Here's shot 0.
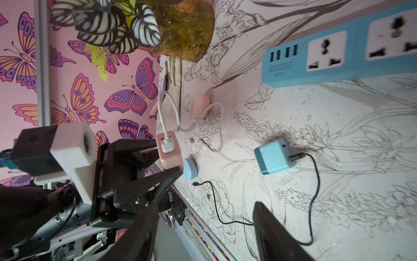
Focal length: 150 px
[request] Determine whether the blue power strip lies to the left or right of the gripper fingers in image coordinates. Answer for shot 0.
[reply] right
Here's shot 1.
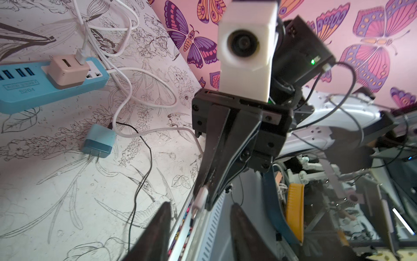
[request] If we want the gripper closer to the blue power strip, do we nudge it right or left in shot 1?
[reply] left
